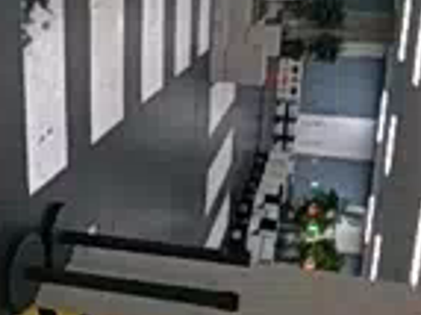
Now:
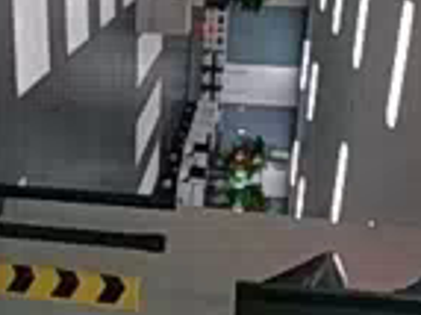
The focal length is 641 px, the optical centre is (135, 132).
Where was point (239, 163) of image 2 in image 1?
[312, 216]
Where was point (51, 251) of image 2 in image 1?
[120, 303]
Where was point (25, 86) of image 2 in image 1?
[98, 134]
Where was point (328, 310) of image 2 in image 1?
out of view
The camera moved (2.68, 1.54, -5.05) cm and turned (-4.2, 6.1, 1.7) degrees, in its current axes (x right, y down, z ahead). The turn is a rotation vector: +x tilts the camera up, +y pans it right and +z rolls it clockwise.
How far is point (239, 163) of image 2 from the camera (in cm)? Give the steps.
In image 1: (312, 216)
Lens distortion: small
With the camera's turn undone = (312, 216) rotated by (4.2, -6.1, -1.7) degrees = (241, 163)
Shift in x = 241 - 239 = 2 px, too small to triangulate
Estimated depth ≈ 1115.5 cm
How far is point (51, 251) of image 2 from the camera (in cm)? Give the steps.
In image 1: (120, 303)
Lens distortion: small
With the camera's turn undone = (120, 303) rotated by (4.2, -6.1, -1.7) degrees = (56, 256)
Shift in x = 56 - 51 = 5 px, too small to triangulate
Estimated depth ≈ 276.6 cm
